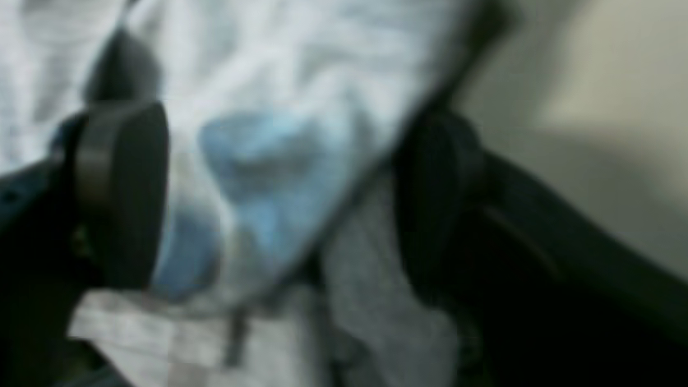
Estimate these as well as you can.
- Tell me how far into the scene the spot at (660, 191) sits, measured from the camera. Measure in millimeters.
= 107
- What distance is there between the spot at (644, 183) and the spot at (539, 149) (millimeters)?
= 21
- How far back from the lens is the spot at (370, 20) (millimeters)?
= 111
- What's the depth of the spot at (667, 182) in this frame (millimeters)?
= 106
- Give me the direct distance from the spot at (667, 182) to the spot at (370, 20). Measure in millimeters.
= 73
